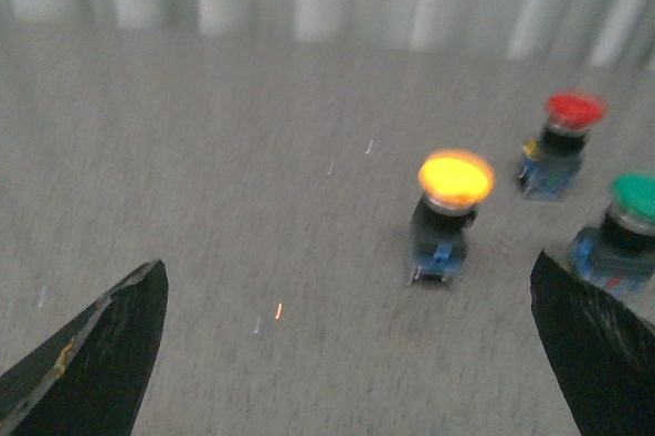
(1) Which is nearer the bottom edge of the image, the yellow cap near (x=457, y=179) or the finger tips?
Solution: The finger tips.
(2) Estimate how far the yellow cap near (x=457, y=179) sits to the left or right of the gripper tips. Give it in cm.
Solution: 7.4cm to the right.
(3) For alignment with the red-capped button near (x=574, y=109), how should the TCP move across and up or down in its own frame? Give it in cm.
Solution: 18.6cm to the right, then 4.4cm down.
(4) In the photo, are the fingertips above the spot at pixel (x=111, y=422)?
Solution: Yes.
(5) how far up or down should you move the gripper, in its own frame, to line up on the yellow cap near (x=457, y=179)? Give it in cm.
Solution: 4.7cm down.
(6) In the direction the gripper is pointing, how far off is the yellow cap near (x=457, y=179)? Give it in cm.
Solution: 12.3cm.
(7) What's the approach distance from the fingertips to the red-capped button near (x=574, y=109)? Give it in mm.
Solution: 216mm.
